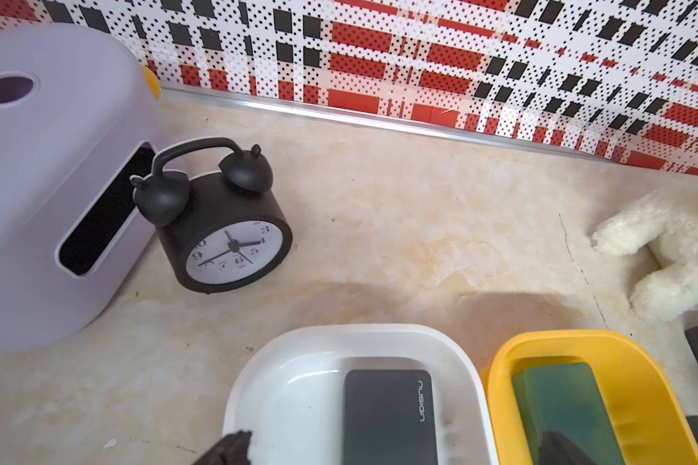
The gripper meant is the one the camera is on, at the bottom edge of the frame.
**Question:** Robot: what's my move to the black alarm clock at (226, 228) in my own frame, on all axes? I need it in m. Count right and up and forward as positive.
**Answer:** -0.112, +0.007, +0.147

